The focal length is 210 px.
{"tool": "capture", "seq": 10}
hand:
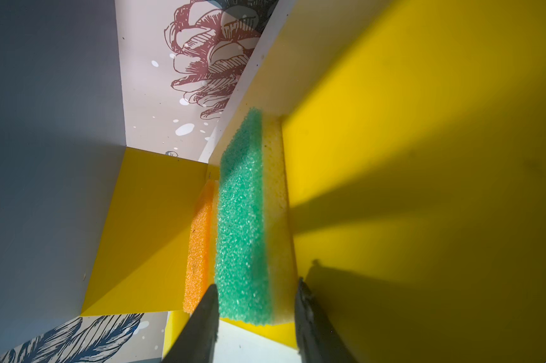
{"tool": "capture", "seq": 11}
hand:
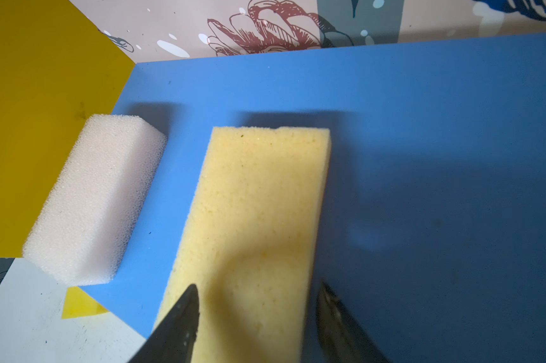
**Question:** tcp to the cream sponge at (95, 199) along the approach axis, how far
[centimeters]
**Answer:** 6cm

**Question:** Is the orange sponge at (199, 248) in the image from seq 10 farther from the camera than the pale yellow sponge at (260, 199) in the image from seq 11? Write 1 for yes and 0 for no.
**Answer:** 1

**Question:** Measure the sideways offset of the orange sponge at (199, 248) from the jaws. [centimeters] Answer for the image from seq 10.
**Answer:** 6cm left

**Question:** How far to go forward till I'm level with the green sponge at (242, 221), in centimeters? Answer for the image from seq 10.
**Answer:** 4cm

